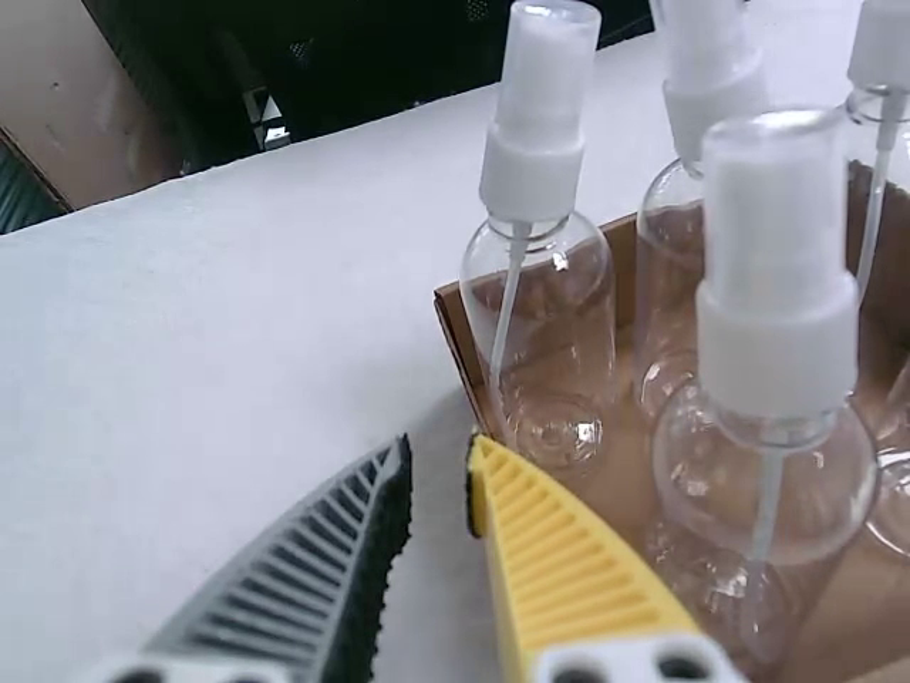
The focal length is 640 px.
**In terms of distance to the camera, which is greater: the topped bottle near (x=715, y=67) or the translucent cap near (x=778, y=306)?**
the topped bottle

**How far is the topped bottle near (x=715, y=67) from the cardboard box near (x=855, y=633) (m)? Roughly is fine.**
0.15 m

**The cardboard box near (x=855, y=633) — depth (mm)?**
177 mm

